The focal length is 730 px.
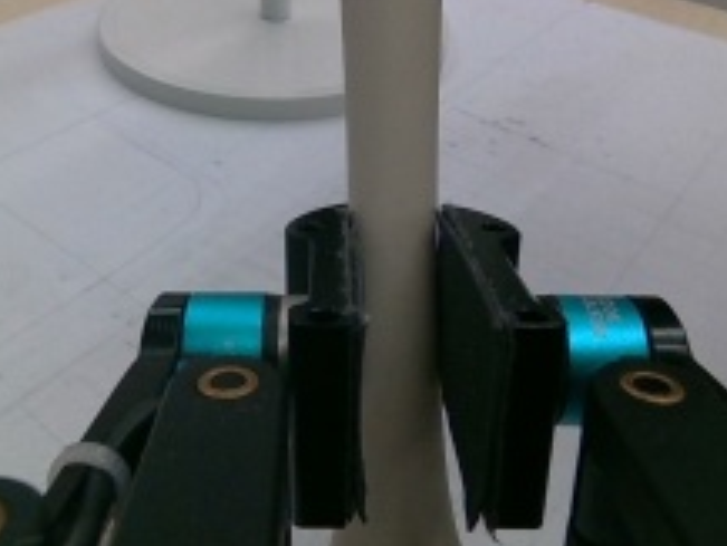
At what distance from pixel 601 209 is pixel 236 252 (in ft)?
0.531

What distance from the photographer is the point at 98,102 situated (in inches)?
14.50

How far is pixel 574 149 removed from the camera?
361 mm

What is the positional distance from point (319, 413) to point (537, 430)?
0.077 feet

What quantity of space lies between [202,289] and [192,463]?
0.711 feet

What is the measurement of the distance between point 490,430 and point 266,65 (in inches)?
13.14

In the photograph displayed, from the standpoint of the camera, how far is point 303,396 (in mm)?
80

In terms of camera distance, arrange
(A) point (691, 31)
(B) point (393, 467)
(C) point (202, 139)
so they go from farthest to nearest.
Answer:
(A) point (691, 31) > (C) point (202, 139) > (B) point (393, 467)

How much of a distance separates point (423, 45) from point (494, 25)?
403 mm

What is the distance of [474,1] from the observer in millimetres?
492

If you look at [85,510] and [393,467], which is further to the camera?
[393,467]

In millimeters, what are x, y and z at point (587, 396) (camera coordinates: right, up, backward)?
(23, -13, -76)

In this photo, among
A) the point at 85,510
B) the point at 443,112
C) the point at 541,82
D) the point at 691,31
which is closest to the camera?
the point at 85,510

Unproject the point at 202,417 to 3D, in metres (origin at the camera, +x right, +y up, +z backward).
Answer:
(-0.015, -0.013, -0.066)

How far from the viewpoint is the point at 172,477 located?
0.059 m

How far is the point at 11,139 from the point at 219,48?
122mm

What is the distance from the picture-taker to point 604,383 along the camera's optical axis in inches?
2.96

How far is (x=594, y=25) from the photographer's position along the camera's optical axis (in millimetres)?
475

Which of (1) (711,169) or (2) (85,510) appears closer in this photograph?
(2) (85,510)

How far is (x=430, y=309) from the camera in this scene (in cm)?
10.2

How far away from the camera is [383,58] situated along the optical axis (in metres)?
0.091

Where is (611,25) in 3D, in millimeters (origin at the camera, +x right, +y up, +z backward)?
(162, 163, -476)
